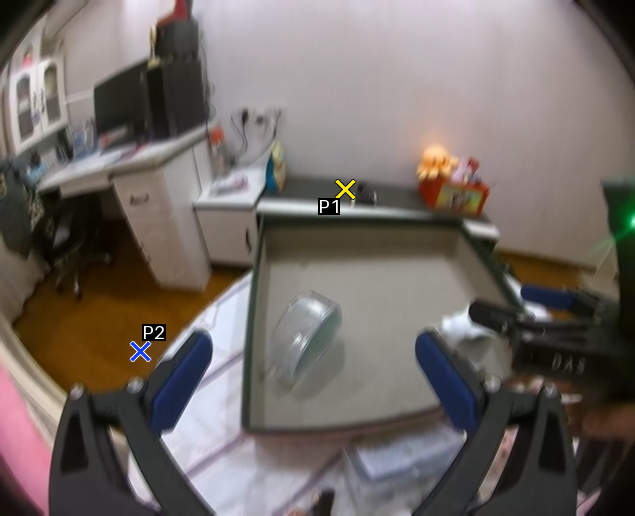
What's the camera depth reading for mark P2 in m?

0.883 meters

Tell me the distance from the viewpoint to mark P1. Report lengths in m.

1.143 meters

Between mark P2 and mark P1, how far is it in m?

1.256 meters

